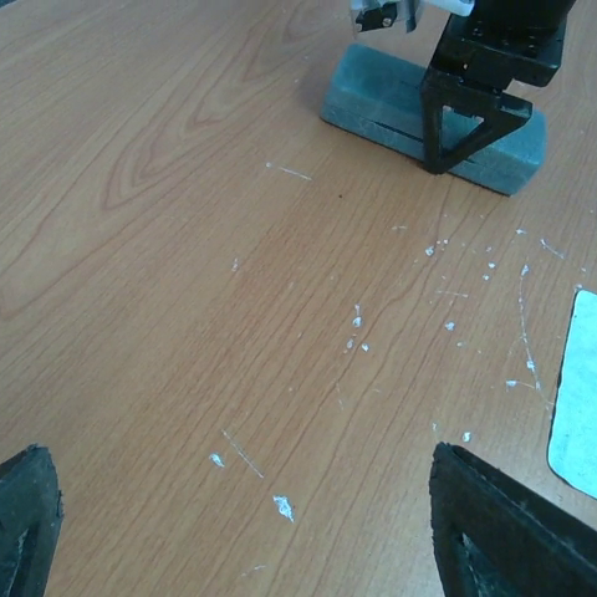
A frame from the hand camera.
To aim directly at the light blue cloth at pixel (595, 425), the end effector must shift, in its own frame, down.
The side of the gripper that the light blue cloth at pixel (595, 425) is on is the right.
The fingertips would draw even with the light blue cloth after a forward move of 5.9 inches.
